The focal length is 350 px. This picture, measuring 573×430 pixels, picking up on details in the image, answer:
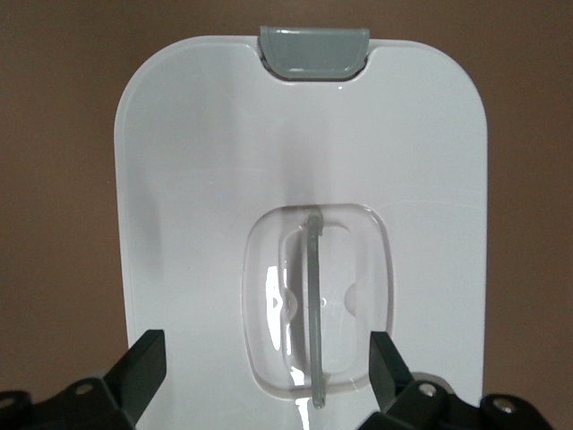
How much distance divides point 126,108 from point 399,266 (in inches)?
7.57

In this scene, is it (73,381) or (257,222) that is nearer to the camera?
(257,222)

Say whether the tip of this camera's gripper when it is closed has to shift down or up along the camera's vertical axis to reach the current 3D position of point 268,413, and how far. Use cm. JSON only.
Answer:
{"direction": "down", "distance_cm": 6.5}

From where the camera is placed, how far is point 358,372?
0.232 m

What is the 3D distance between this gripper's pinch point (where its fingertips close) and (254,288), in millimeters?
57

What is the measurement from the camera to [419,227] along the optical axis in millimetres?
224

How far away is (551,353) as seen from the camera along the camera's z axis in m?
0.419

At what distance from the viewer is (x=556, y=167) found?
39.8 centimetres

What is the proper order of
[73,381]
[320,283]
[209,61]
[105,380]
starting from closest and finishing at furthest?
[105,380], [209,61], [320,283], [73,381]

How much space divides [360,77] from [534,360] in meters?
0.418

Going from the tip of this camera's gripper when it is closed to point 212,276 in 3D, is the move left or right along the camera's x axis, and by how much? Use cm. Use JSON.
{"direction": "left", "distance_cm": 3.6}

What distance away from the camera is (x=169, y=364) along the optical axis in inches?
8.47

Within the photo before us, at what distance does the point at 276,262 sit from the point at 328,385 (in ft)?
0.300

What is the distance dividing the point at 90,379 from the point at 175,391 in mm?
122

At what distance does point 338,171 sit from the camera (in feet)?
0.702

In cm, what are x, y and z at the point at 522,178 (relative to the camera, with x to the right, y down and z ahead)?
(26.8, -4.6, 39.5)

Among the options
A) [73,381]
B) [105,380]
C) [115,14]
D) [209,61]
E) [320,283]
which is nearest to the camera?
[105,380]

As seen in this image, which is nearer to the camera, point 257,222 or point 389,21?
point 257,222

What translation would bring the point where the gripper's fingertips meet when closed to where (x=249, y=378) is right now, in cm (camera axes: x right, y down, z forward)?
(-1.5, 4.1, 5.8)

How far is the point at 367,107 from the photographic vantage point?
21.2cm

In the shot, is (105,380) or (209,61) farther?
(209,61)

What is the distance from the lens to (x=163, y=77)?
0.649 feet

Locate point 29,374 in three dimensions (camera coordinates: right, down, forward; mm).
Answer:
(-253, 151, 336)

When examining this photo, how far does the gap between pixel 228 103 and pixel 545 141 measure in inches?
15.03

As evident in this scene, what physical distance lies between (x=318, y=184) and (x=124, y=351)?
0.272m

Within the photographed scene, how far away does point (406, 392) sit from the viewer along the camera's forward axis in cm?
10.4

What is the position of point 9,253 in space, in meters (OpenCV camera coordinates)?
(-0.264, 0.032, 0.325)
